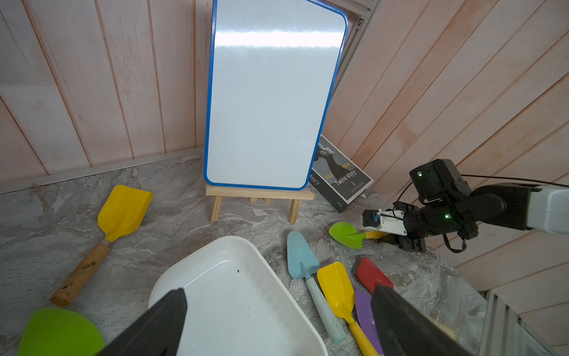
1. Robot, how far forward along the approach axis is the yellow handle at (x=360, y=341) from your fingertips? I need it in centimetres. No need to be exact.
13
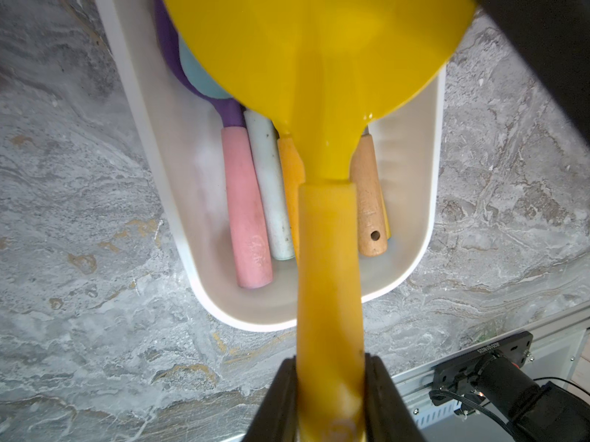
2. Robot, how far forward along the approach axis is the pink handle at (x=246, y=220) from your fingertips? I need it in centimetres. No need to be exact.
9
